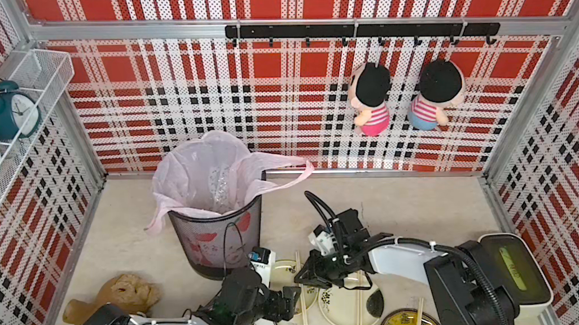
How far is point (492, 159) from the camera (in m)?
1.223
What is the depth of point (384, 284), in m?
0.989
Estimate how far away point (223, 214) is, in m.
0.796
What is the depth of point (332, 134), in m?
1.206
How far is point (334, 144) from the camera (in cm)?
123.4
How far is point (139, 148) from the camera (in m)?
1.217
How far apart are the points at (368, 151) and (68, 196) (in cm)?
86.6
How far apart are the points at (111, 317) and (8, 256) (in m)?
0.518
